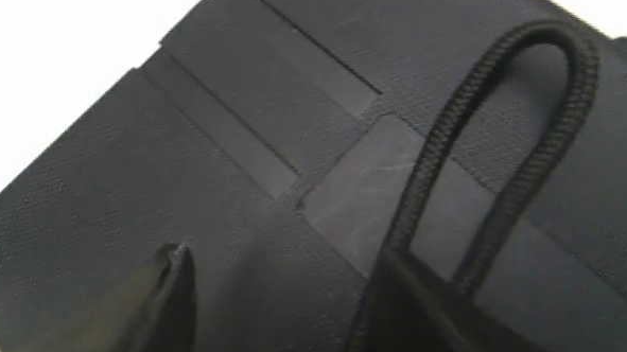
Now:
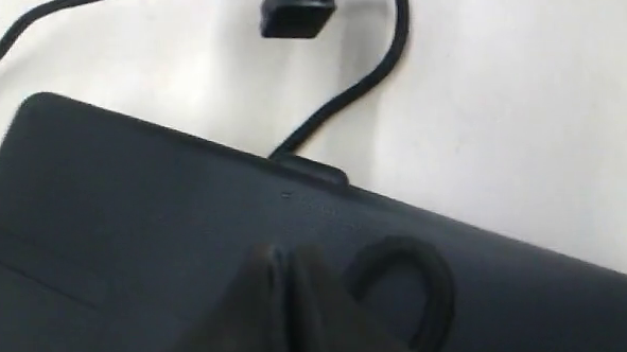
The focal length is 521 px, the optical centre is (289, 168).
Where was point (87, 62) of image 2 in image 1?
out of view
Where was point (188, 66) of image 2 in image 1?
out of view
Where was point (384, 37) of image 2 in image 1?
out of view
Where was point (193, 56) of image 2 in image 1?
out of view
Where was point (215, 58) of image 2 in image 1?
out of view
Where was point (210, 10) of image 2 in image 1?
out of view
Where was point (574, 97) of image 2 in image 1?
out of view
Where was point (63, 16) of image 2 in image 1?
out of view
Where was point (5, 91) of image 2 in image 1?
out of view
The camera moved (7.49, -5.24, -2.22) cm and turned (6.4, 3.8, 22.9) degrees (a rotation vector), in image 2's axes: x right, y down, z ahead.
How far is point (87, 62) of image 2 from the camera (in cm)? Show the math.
Same point in image 1: out of view, so can't triangulate
Depth by eye ≈ 30.9 cm
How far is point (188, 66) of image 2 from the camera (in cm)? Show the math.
Same point in image 1: out of view, so can't triangulate
Depth by eye ≈ 28.6 cm
